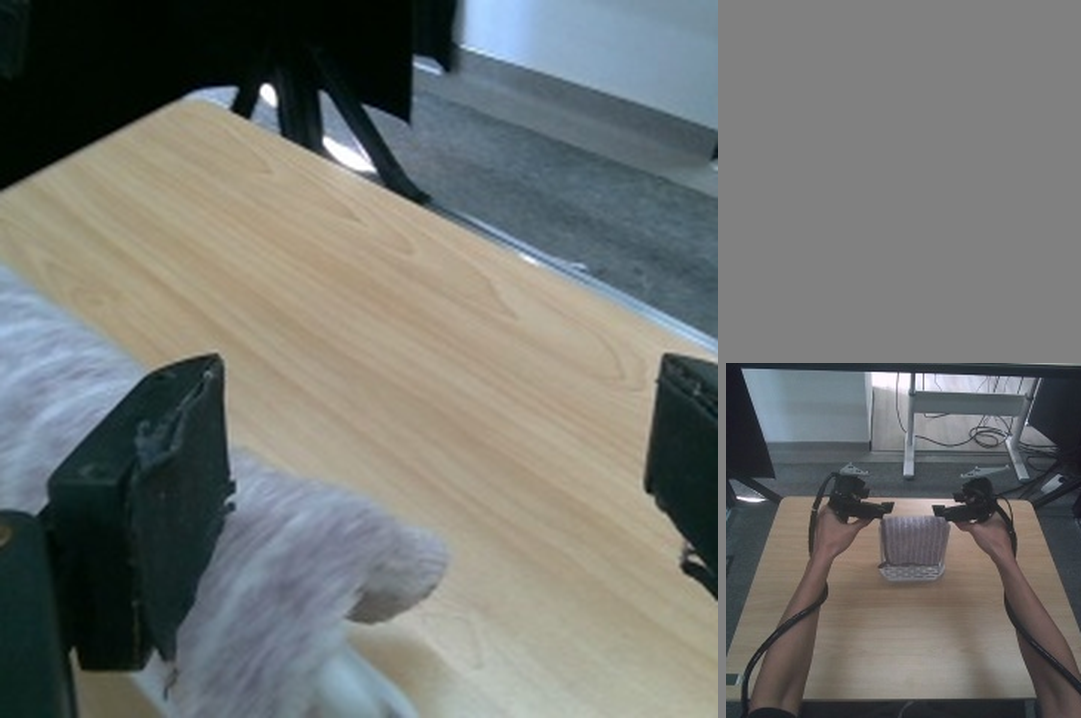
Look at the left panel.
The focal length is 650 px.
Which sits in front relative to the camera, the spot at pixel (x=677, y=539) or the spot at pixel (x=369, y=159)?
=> spot at pixel (x=677, y=539)
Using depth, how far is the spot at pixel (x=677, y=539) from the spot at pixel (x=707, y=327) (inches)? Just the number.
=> 39.9
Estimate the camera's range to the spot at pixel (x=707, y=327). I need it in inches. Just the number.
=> 45.9
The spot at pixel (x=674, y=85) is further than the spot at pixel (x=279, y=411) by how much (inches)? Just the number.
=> 41.9
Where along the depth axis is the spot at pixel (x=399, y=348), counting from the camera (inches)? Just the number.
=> 14.9
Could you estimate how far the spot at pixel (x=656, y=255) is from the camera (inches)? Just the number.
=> 50.8
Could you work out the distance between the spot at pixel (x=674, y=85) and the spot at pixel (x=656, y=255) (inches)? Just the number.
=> 17.2
